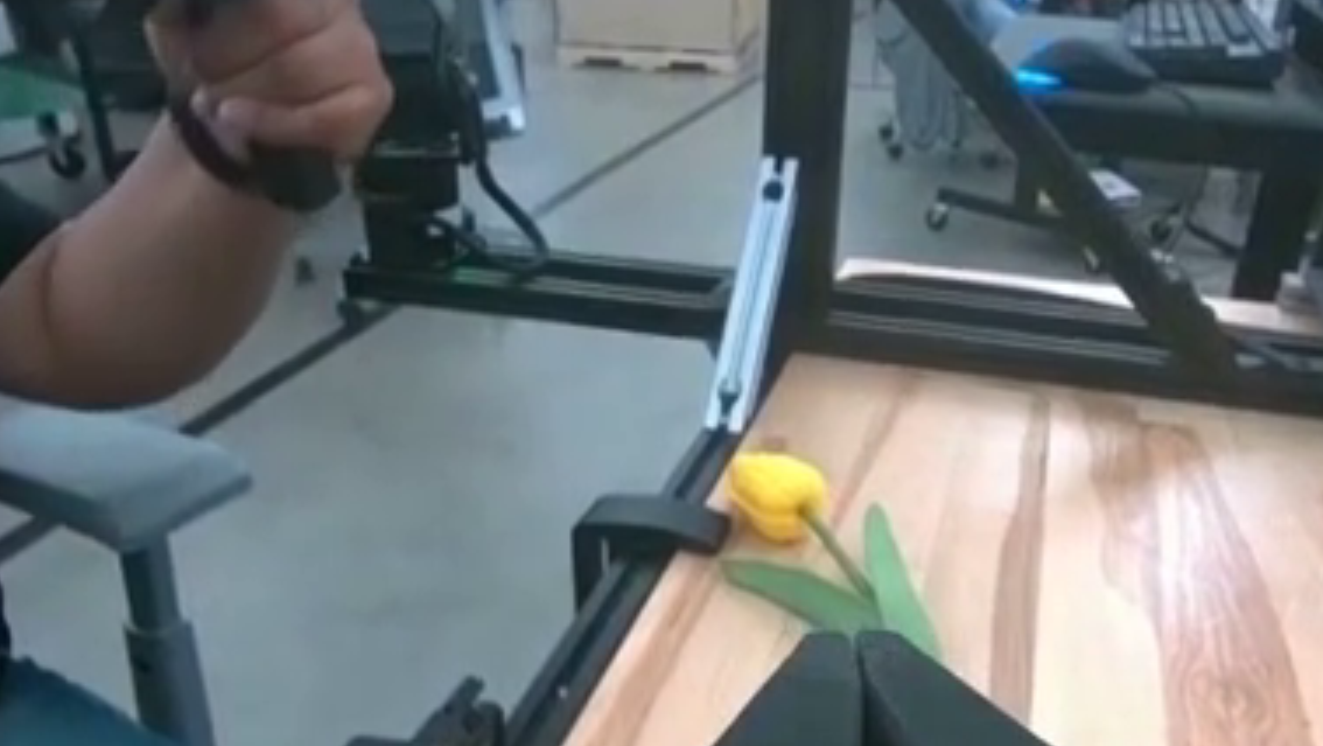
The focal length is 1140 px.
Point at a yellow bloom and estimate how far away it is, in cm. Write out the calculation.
Pixel: (782, 492)
Edge pixels: (729, 499), (827, 499)
Size in pixels = 827 - 729 = 98 px
Real size ≈ 3.9 cm
Depth = focal length · real size / size in pixels = 1140 · 3.9 / 98 = 45.4 cm
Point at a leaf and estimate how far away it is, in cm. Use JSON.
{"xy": [883, 548], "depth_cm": 43.0}
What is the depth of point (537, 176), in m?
3.905
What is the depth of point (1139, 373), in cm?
60.0
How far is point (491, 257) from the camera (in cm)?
70.2
